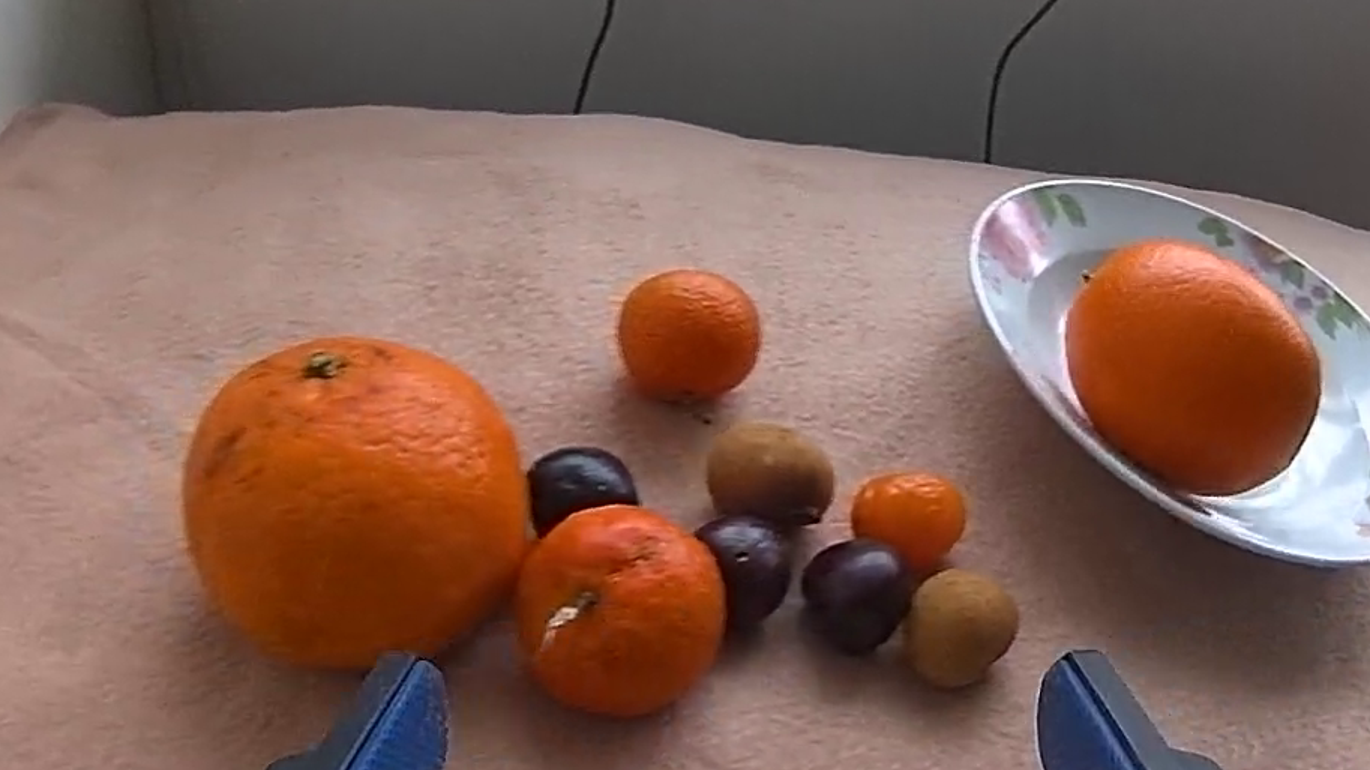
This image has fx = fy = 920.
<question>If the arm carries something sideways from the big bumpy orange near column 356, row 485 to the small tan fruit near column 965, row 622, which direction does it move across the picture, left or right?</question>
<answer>Right.</answer>
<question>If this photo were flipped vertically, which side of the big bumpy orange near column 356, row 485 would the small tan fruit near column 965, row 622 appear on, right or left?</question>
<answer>Right.</answer>
